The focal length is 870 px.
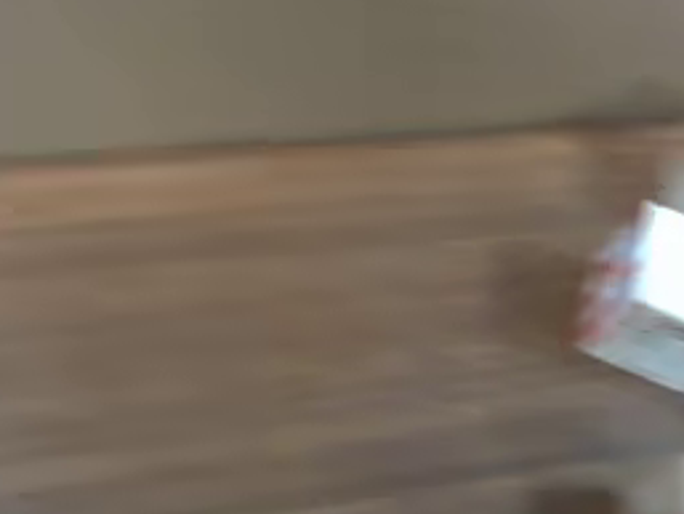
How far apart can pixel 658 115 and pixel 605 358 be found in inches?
3.63

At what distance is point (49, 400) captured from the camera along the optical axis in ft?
0.640

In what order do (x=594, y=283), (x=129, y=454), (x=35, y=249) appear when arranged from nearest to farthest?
(x=129, y=454) < (x=35, y=249) < (x=594, y=283)

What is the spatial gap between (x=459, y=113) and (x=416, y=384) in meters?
0.084

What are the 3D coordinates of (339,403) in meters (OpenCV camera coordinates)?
(-0.001, 0.036, 0.212)

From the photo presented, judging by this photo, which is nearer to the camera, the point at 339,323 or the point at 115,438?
the point at 115,438

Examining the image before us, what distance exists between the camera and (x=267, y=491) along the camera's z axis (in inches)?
7.73

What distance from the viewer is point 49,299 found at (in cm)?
20.7

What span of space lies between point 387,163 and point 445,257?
0.033 meters

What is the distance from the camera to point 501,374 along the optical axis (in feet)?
0.744

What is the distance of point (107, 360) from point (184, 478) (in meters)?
0.034

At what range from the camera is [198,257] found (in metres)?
0.224

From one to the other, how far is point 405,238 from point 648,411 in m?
0.078

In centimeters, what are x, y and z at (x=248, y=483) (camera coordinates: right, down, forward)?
(-2.2, 5.2, 19.6)

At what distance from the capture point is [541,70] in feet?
0.813

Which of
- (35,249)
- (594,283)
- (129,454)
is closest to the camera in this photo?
(129,454)

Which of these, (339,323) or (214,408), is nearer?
(214,408)

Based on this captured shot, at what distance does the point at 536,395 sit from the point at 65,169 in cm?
13.7

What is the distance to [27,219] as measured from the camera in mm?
217

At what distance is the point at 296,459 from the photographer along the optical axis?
0.202 m

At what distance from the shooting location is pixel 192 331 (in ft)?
0.697

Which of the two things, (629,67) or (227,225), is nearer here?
(227,225)

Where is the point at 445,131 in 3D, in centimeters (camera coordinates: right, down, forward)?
(3.0, -3.7, 26.2)
